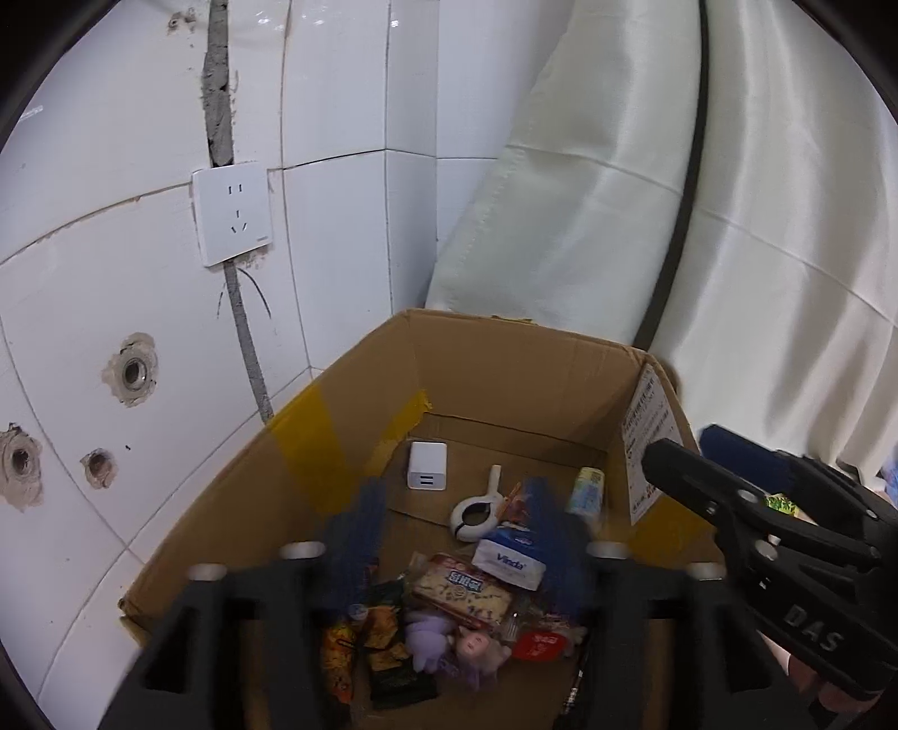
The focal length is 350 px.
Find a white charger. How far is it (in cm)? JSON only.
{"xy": [427, 464], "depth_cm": 33.7}
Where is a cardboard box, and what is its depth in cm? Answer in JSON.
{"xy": [505, 359], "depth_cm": 32.4}
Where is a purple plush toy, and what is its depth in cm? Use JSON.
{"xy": [424, 638], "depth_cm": 19.5}
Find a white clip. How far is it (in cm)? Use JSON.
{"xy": [477, 508], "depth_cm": 30.9}
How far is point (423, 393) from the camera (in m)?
0.37
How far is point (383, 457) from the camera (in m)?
0.31
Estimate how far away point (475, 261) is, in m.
0.29
